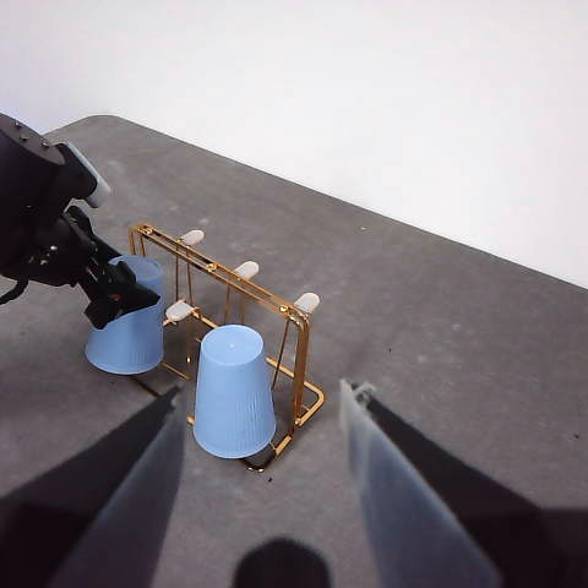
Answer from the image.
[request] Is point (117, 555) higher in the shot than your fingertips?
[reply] No
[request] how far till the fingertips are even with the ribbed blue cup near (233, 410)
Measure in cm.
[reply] About 30.2 cm
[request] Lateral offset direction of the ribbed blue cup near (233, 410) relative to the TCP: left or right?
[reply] Left
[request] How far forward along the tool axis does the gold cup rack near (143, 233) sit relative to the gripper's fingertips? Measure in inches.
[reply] About 16.1 in
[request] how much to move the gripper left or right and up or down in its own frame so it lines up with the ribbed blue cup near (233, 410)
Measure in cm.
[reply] Left 3.5 cm, down 20.3 cm
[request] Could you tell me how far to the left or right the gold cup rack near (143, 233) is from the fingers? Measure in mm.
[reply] Left 126 mm
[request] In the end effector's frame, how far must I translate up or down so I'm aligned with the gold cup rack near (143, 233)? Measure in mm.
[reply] Down 69 mm
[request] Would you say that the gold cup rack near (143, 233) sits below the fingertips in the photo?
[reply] No
